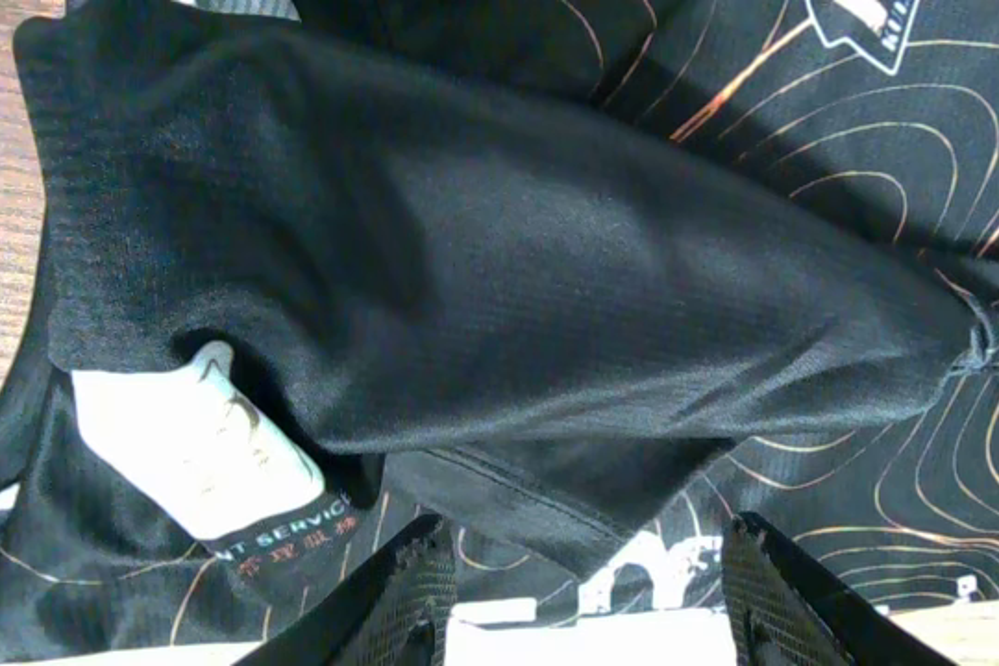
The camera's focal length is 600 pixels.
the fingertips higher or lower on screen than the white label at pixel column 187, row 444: lower
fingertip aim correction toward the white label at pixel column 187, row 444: left by 6.8 cm, up by 1.1 cm
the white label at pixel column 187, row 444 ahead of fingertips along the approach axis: 1.2 cm
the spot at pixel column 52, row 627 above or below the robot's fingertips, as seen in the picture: below
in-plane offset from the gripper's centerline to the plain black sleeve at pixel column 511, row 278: left by 1.5 cm, up by 2.9 cm
